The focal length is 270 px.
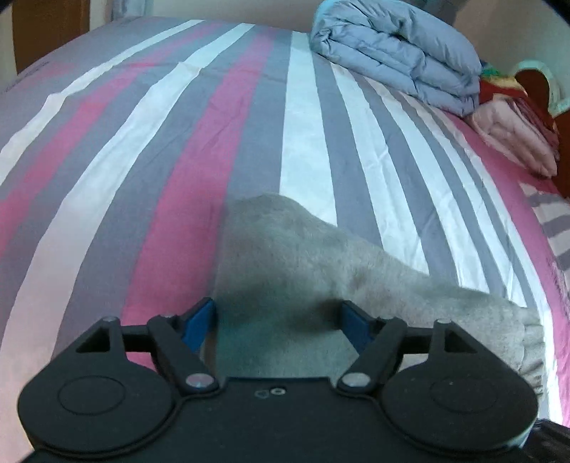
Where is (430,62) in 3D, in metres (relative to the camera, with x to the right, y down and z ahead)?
(0.428, -0.511, 0.520)

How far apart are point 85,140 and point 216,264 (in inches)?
8.78

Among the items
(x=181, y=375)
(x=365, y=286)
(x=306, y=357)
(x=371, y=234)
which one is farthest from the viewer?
(x=371, y=234)

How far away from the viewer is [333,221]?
0.232 meters

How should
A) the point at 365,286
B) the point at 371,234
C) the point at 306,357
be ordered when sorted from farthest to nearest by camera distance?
1. the point at 371,234
2. the point at 365,286
3. the point at 306,357

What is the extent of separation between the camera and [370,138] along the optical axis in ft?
1.111

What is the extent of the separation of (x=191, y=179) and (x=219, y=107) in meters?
0.142

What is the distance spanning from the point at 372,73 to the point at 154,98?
0.553 m

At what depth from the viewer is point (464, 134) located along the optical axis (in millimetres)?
534

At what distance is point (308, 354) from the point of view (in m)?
0.133

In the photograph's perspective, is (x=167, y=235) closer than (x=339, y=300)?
No

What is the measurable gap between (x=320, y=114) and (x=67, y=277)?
35.8 cm

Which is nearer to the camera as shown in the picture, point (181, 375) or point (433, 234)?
point (181, 375)

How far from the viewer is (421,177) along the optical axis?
1.045 feet

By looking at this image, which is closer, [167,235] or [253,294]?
[253,294]

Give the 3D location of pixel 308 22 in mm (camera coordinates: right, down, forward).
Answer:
(159, -1140, 1002)

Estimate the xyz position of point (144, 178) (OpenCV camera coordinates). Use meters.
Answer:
(-0.119, -0.059, 0.213)

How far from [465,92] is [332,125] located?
0.630m

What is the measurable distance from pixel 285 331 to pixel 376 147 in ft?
0.971

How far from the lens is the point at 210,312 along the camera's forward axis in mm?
132

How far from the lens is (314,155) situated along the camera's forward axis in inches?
11.05

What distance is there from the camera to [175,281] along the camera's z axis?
169 mm

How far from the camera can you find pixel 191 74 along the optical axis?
352 mm
